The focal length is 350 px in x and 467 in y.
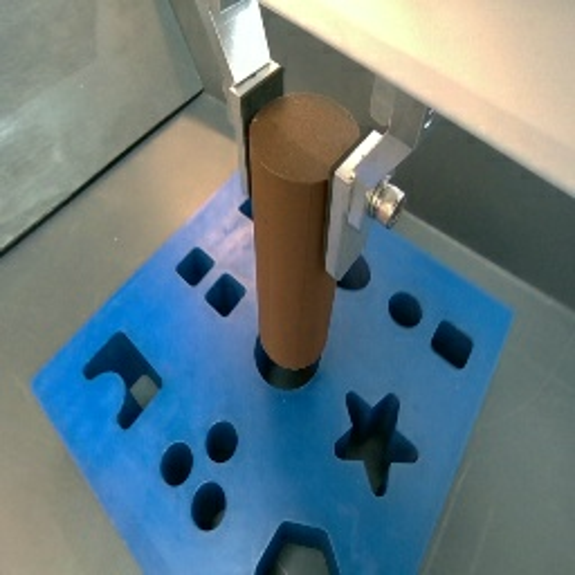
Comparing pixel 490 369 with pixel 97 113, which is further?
pixel 97 113

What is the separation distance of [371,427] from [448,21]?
197mm

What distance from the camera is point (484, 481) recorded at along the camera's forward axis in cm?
23.3

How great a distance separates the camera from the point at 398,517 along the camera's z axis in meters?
0.181

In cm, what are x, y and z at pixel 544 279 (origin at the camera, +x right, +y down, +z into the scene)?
(22.2, -0.5, 29.2)

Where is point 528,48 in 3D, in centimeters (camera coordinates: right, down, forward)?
(4.7, -3.4, 6.6)

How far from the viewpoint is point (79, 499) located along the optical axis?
0.794 feet

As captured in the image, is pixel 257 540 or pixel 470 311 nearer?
pixel 257 540

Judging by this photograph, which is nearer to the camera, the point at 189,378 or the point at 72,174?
the point at 189,378

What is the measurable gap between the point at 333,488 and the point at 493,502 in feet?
0.390

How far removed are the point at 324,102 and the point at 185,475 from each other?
18.5 cm

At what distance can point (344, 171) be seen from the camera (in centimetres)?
10.9

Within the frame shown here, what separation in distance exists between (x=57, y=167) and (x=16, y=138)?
0.132 ft

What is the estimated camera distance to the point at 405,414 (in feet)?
0.677

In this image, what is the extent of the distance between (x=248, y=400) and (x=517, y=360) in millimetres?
215

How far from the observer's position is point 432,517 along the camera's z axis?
18.0cm

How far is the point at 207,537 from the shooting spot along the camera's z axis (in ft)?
0.592

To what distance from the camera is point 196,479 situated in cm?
19.4

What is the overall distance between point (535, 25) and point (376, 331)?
0.178 metres

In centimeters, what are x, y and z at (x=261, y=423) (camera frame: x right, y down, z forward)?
(-1.1, 6.1, 20.7)

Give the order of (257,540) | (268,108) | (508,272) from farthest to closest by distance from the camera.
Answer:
(508,272) > (257,540) > (268,108)

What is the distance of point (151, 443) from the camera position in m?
0.204

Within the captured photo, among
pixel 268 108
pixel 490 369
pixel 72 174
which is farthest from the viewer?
pixel 72 174
